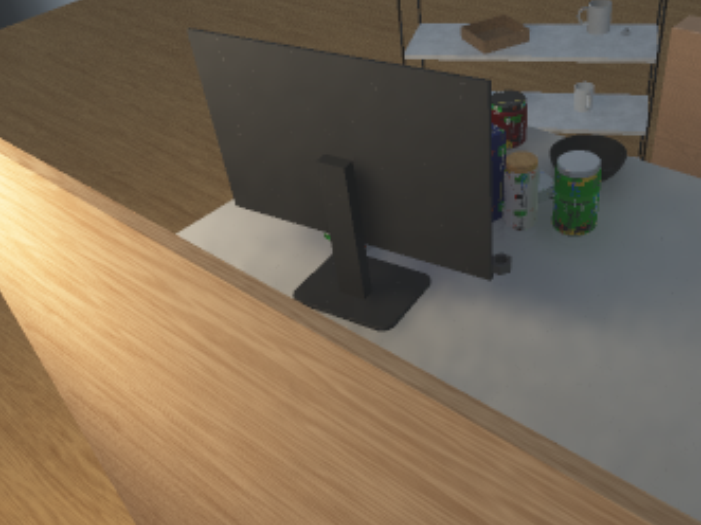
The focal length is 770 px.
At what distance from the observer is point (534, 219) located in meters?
1.514

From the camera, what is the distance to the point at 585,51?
2.748m

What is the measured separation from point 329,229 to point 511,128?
0.612m

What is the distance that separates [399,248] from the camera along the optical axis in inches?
51.57

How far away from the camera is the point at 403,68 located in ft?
3.606

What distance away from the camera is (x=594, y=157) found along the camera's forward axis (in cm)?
143.1

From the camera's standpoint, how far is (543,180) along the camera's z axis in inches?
63.02

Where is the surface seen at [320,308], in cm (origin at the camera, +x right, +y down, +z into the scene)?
(-5.3, 8.3, 139.8)

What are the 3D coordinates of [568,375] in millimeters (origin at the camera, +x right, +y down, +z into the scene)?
(348, 179, 1196)

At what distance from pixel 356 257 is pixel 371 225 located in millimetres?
65

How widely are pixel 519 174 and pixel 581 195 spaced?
0.121m

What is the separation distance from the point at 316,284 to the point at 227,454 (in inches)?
19.36

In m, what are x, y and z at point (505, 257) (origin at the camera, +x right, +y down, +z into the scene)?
(0.289, -0.010, 1.430)

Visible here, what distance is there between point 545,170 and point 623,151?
168 mm

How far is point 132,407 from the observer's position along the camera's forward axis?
1.245 m

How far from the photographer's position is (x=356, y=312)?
1.374 metres

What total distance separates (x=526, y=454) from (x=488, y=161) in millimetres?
646

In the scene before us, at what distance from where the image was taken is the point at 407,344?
1.305 metres
